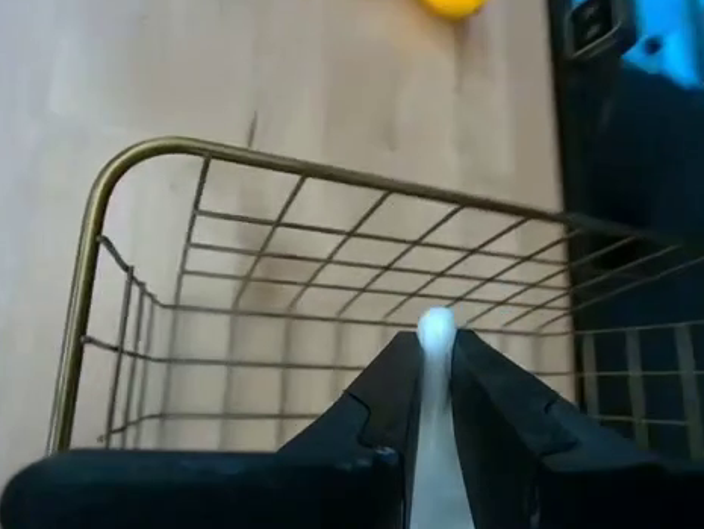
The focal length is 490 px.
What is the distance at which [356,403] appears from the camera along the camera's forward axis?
0.230ft

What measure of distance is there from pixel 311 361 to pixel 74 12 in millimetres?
213

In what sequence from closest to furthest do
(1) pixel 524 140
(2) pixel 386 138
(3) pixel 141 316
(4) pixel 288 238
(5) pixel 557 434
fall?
1. (5) pixel 557 434
2. (3) pixel 141 316
3. (4) pixel 288 238
4. (2) pixel 386 138
5. (1) pixel 524 140

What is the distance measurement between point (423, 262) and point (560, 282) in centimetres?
11.4

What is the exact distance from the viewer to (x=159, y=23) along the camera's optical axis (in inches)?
10.41

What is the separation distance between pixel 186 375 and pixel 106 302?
0.164ft

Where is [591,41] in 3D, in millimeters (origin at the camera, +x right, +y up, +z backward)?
(188, 175, -376)

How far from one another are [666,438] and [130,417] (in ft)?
1.100

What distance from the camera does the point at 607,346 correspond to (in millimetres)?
345

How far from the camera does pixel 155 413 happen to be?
0.231 meters

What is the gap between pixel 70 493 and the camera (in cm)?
3.6

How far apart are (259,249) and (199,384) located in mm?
72

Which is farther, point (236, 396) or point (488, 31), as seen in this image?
point (488, 31)

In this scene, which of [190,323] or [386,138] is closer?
[190,323]

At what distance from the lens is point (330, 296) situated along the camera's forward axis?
275 mm

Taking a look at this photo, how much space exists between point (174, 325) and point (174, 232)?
46 mm

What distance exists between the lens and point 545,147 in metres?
0.362

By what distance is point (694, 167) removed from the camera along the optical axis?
0.410m

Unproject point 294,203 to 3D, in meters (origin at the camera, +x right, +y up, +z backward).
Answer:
(-0.032, 0.034, -0.276)

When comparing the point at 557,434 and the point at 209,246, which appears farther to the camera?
the point at 209,246

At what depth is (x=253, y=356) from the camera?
0.253 metres

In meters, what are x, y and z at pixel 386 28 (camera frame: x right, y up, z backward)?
(0.023, 0.156, -0.323)

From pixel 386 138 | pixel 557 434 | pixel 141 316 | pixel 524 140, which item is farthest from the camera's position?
pixel 524 140
